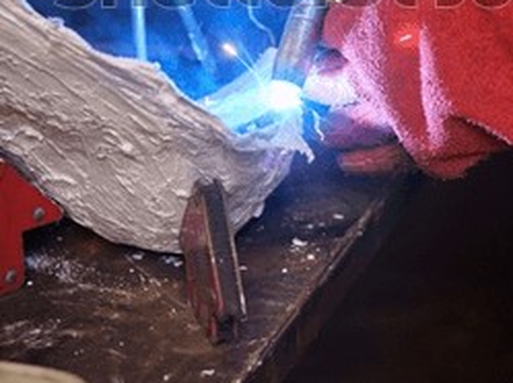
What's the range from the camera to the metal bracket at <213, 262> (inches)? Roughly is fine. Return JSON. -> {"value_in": 36}
